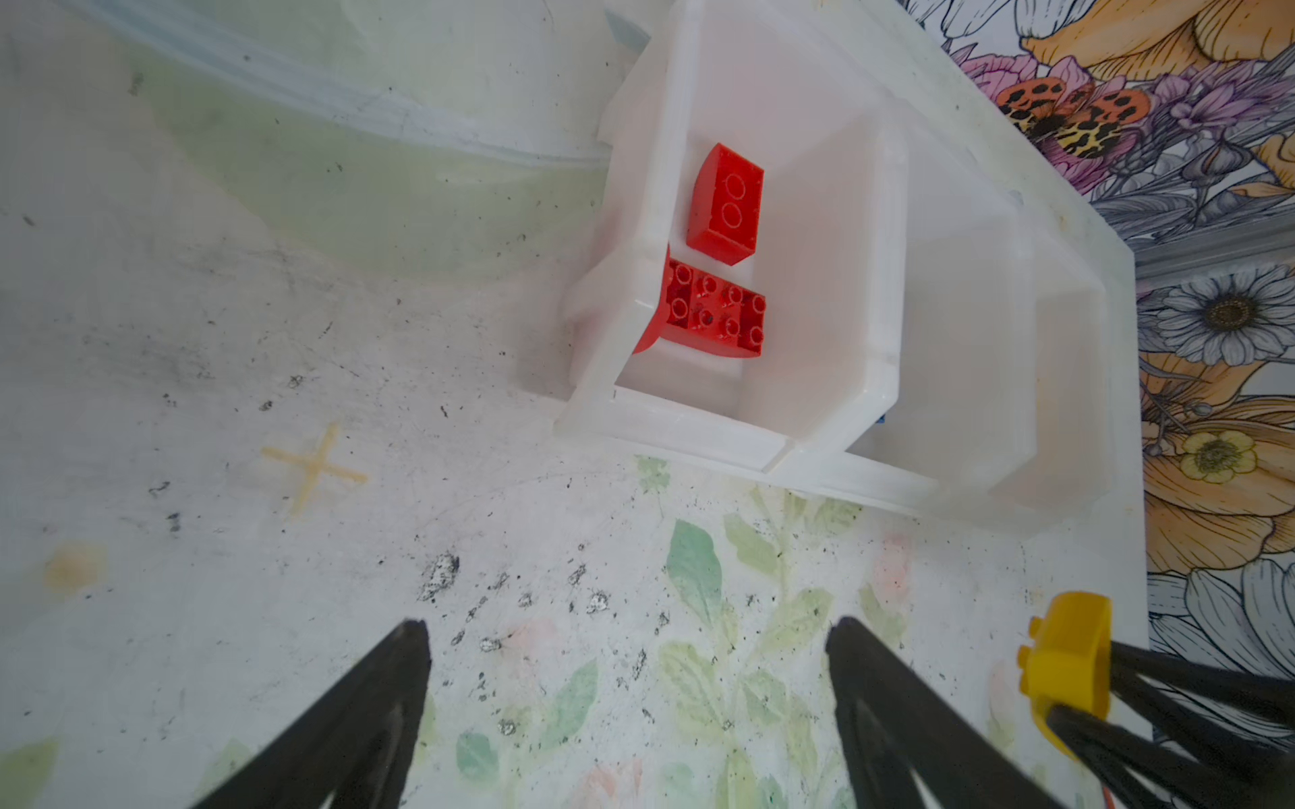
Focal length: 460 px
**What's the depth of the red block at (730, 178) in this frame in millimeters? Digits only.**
241

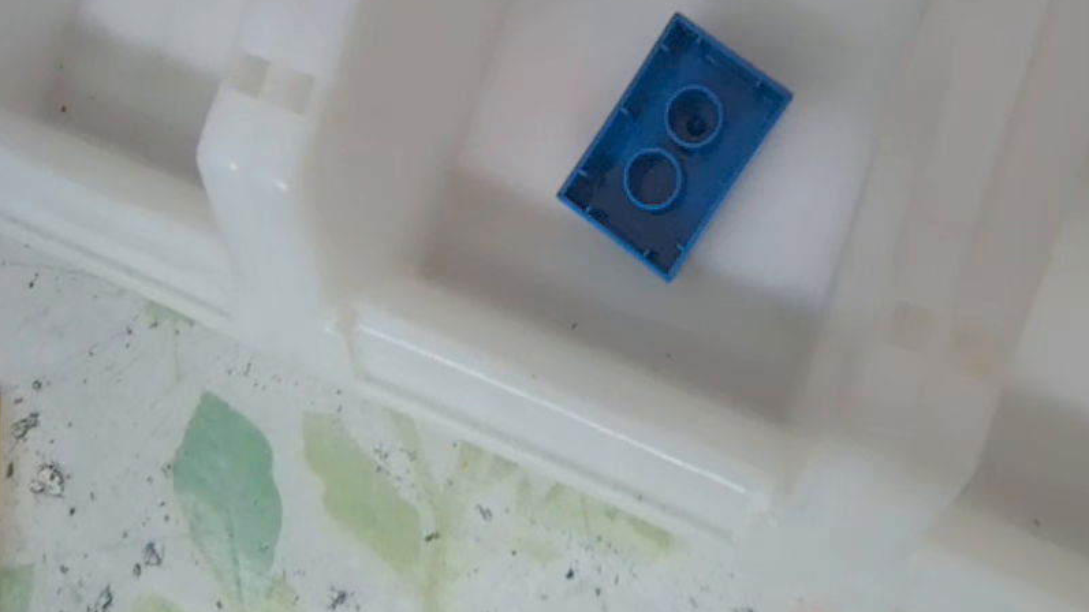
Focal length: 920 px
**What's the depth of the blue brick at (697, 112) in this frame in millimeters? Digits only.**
208

